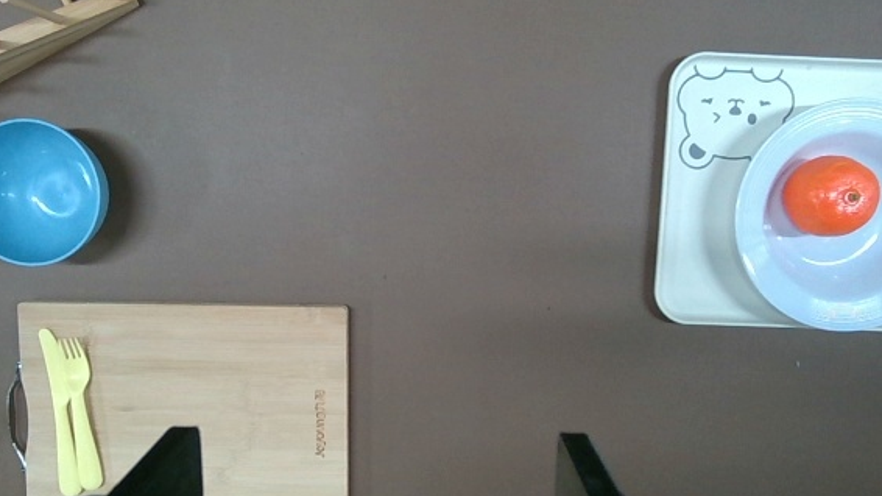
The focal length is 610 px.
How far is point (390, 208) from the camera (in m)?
0.601
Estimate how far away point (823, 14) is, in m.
0.585
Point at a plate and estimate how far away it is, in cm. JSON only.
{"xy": [846, 281], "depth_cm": 60.2}
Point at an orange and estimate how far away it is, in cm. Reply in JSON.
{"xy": [829, 192], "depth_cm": 54.7}
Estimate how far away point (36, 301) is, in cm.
60.6
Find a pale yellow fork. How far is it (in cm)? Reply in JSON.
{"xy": [78, 370], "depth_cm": 59.9}
